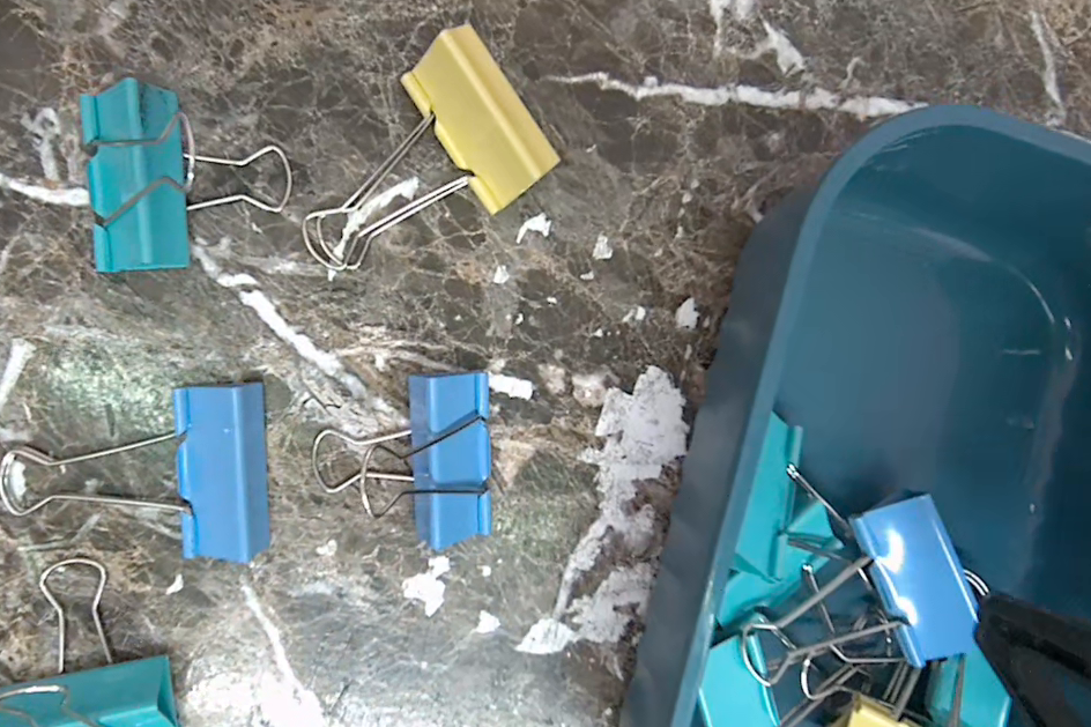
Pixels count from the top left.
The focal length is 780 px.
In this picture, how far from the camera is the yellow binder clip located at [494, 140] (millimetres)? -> 243 mm
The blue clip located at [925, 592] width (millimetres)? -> 28 mm
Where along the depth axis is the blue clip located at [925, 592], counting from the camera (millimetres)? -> 262 mm
